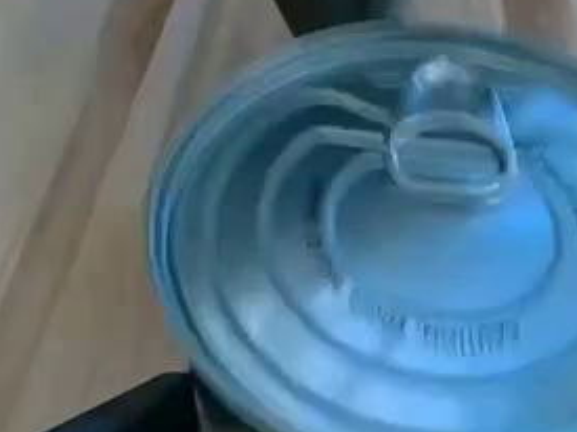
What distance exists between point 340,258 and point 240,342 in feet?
0.058

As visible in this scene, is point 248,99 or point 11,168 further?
point 11,168

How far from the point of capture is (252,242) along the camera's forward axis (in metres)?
0.094

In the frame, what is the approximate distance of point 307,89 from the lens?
10.9 centimetres

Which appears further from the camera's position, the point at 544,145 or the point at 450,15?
the point at 450,15

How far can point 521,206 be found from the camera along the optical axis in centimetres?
9.3

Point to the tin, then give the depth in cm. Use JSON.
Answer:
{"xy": [443, 248], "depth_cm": 9.1}

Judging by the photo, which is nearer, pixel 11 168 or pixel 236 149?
pixel 236 149

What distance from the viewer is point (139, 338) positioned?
0.126 m

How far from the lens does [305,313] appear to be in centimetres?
8.7

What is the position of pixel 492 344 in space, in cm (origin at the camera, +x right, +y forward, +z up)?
(2.6, 8.2, -1.6)

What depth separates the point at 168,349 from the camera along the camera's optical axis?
0.124m

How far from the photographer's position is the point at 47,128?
162 millimetres

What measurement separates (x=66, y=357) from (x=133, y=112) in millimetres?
64

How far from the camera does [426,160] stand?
98 millimetres

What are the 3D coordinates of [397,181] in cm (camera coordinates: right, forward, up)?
(1.6, 9.7, 0.5)

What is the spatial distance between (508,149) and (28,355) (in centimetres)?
8.9
